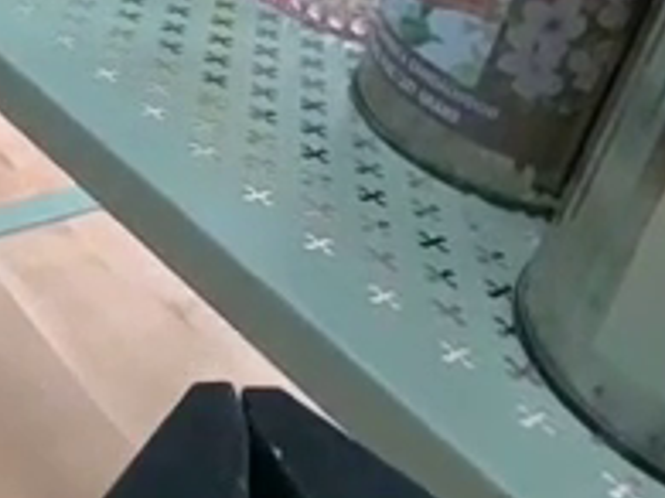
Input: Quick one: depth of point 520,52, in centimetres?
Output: About 21.5cm.
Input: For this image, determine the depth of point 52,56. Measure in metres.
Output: About 0.228m.
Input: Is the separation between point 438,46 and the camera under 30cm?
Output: yes
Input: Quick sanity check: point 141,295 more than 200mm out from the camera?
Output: yes
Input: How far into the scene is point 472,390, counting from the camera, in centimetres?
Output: That's 17.6cm.
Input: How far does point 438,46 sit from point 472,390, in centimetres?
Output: The distance is about 7.9cm.
